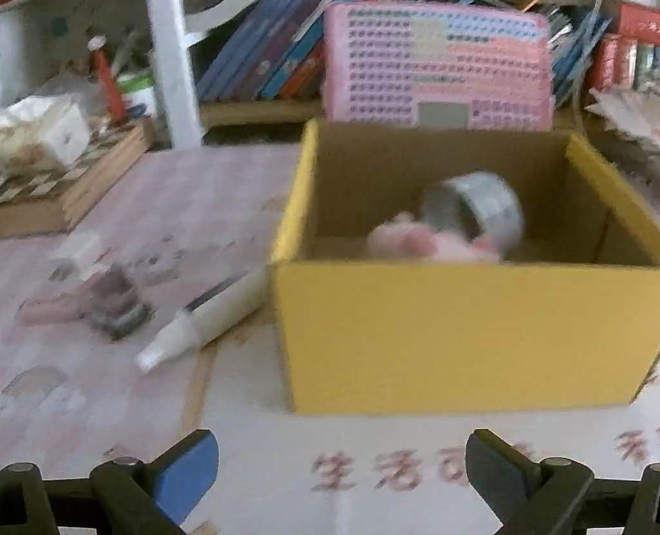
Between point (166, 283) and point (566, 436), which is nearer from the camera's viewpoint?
point (566, 436)

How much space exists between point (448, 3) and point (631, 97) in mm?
315

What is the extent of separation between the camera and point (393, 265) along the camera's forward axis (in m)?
0.223

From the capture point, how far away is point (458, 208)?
37.2 cm

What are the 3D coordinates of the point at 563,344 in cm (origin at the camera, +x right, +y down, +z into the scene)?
(13.3, 4.1, 24.9)

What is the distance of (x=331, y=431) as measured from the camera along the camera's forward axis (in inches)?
11.30

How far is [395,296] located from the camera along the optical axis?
0.768 feet

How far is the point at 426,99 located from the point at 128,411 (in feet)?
1.760

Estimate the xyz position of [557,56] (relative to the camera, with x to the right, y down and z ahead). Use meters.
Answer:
(0.346, -0.336, 0.637)

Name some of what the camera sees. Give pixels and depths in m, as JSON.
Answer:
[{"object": "pink plush toy", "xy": [433, 245], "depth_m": 0.305}, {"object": "white tube", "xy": [208, 323], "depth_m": 0.340}, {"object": "yellow cardboard box", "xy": [478, 332], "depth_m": 0.246}]

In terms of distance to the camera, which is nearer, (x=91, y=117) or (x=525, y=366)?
(x=525, y=366)

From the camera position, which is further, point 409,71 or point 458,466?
point 409,71

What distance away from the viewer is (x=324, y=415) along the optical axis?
29.7cm

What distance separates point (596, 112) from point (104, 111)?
29.31 inches

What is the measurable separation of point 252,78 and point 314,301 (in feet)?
1.913

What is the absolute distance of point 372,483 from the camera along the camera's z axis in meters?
0.255

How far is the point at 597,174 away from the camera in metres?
0.339

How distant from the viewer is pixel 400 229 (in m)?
0.341
